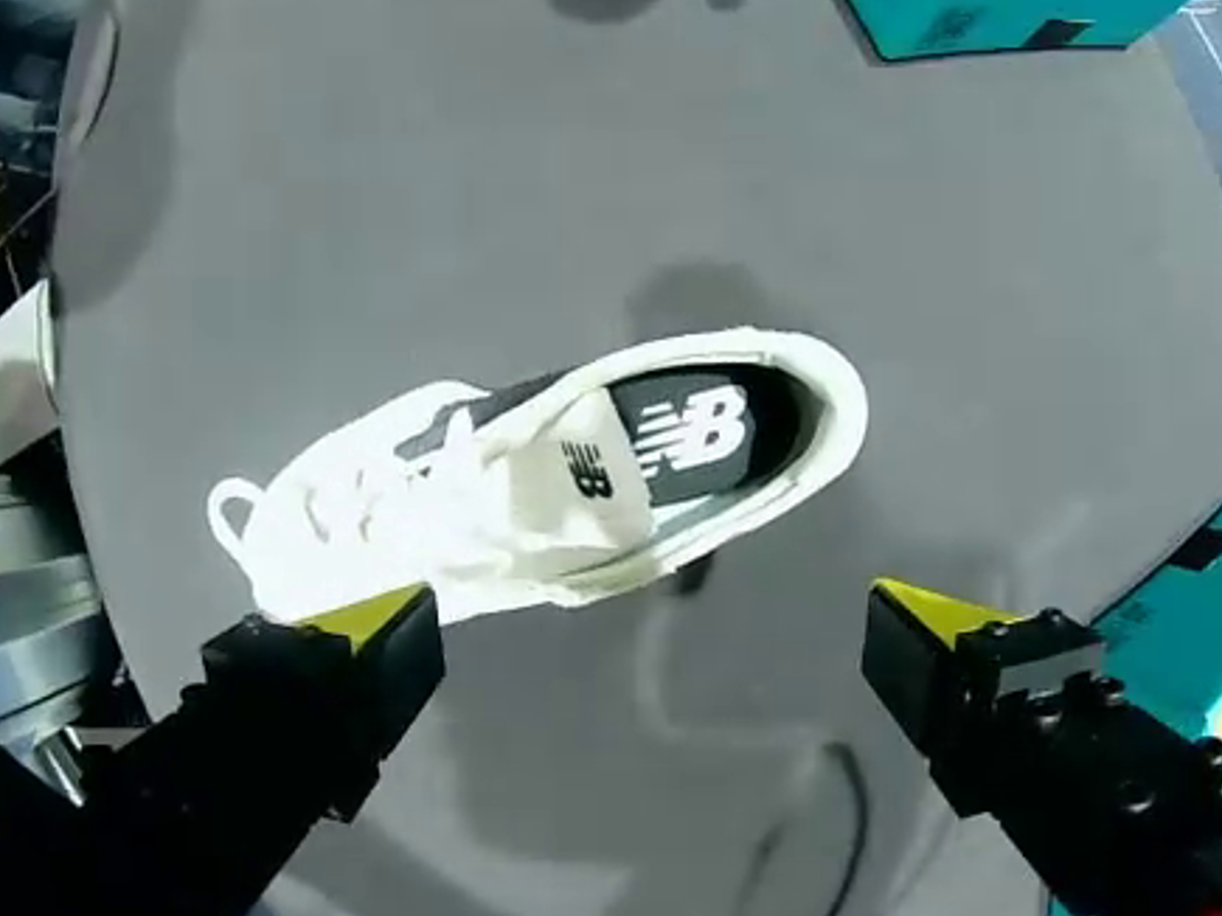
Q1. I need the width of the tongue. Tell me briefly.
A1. 0.050 meters or so.

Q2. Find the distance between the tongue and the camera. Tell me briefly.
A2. About 0.198 meters.

